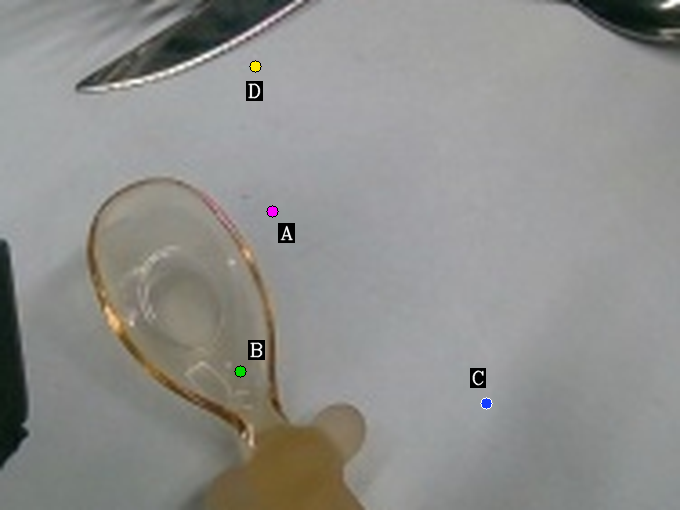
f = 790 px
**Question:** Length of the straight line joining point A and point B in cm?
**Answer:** 3.6 cm

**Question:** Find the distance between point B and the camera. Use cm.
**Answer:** 14.0 cm

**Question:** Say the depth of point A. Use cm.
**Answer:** 16.0 cm

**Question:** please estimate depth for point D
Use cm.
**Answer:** 18.2 cm

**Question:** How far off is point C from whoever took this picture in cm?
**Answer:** 14.2 cm

